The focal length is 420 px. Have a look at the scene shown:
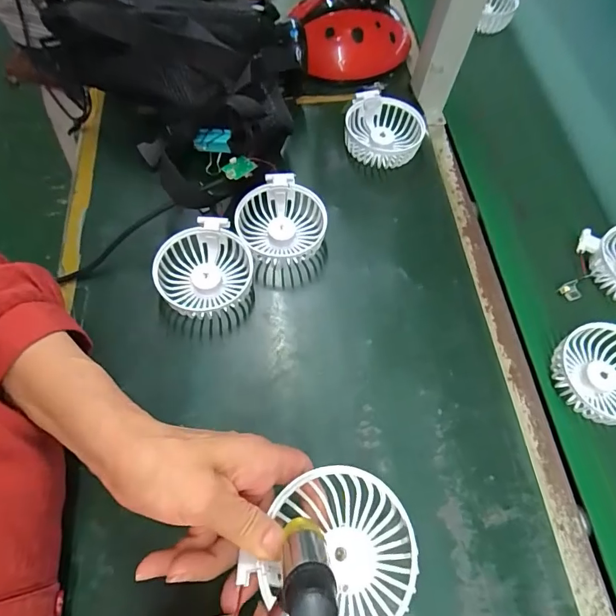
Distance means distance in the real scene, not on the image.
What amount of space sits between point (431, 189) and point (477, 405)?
0.247m

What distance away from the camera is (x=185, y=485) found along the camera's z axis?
0.708ft

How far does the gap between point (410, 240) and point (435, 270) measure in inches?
1.73

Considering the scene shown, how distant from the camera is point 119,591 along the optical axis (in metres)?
0.301

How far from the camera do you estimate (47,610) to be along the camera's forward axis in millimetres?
251

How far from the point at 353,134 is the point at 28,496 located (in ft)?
1.438

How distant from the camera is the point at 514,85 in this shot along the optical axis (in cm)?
75.6

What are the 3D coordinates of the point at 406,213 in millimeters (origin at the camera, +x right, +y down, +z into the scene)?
(111, -106, 477)

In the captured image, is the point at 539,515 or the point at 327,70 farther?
the point at 327,70

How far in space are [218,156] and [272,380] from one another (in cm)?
24.6

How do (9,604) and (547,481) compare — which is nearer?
(9,604)

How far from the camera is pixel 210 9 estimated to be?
19.46 inches

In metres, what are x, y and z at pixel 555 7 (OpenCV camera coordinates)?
(0.403, -0.490, 0.697)

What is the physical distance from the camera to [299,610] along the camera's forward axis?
174mm

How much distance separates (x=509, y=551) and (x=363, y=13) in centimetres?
57.2

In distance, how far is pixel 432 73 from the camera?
1.593 ft

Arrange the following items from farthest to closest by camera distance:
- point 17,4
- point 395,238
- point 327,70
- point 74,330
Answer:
point 17,4 → point 327,70 → point 395,238 → point 74,330

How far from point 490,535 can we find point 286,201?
35.1 centimetres

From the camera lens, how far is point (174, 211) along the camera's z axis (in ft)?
1.340

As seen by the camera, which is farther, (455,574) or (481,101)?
(481,101)

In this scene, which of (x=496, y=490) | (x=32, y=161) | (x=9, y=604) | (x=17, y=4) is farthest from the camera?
(x=32, y=161)

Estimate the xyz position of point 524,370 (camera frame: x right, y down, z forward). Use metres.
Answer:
(0.197, 0.057, 0.383)

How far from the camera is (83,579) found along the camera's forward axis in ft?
0.984
